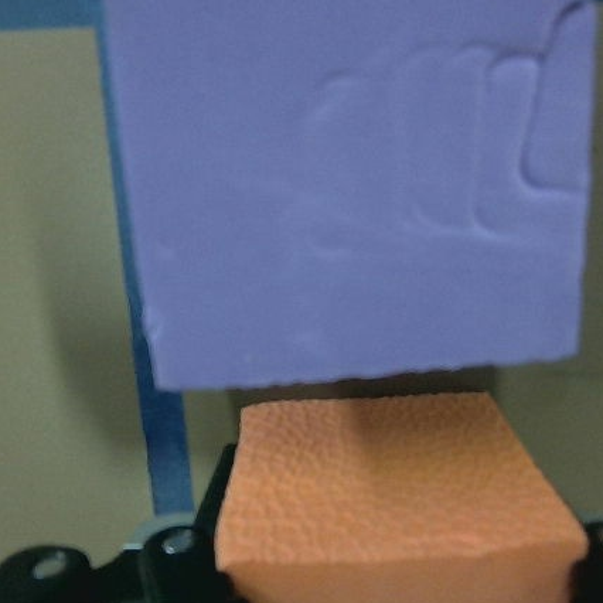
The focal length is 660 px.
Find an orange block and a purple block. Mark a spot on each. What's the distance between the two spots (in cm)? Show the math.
Orange block: at (387, 473), depth: about 12.5 cm
Purple block: at (344, 176), depth: about 8.4 cm
Gap across the image: about 4.8 cm
Depth gap = 12.5 - 8.4 = 4.1 cm
Straight-line distance = sqrt(gap across the image^2 + depth gap^2) = sqrt(4.8^2 + 4.1^2) = 6.3 cm
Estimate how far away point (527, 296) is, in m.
0.09
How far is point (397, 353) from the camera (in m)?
0.09
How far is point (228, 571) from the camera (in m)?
0.10
